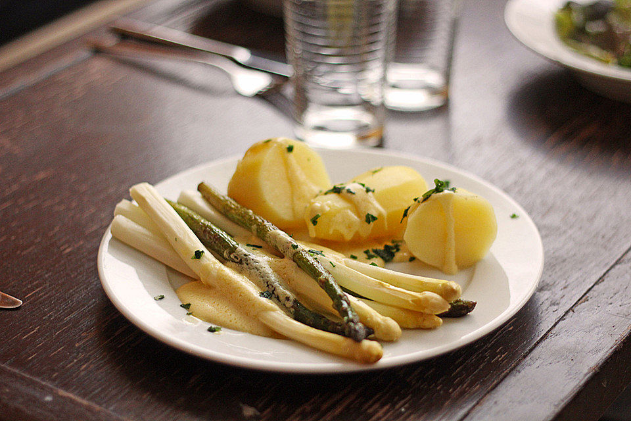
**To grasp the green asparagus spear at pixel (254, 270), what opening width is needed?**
1.2 cm

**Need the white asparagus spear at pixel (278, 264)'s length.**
17.3 cm

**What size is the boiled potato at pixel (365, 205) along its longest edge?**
7.6 cm

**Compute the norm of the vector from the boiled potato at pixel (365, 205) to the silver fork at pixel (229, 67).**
36.0 cm

